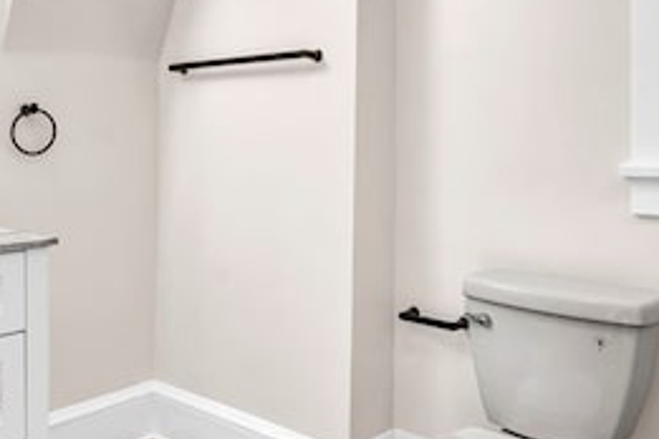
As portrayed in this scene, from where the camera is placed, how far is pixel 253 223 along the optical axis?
7.67 ft

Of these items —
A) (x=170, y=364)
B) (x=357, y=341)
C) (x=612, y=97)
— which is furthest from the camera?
(x=170, y=364)

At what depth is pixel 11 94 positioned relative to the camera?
2192 mm

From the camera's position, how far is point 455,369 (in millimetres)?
2160

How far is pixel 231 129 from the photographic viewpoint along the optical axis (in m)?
2.37

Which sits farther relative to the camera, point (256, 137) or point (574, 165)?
point (256, 137)

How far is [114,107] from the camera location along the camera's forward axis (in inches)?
97.6

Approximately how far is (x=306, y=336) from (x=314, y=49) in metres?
0.89

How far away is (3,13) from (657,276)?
6.54 ft

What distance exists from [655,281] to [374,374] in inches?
33.6

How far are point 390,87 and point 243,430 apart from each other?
1220 mm

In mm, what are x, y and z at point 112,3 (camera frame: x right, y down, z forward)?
(-743, -738, 2346)

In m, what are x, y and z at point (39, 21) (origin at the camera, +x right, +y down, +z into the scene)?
(-0.93, -0.64, 2.20)

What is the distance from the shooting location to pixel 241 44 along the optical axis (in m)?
2.31

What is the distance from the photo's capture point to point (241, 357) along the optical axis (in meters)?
2.41

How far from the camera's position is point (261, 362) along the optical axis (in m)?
2.35

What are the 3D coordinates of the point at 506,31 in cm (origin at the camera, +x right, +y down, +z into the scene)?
(48, -52, 196)

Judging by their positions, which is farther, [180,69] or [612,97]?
[180,69]

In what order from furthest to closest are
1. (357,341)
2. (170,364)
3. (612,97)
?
1. (170,364)
2. (357,341)
3. (612,97)

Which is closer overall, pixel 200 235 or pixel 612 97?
pixel 612 97

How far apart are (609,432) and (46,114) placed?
1.87 m

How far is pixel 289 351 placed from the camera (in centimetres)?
227

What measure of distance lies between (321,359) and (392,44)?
994mm
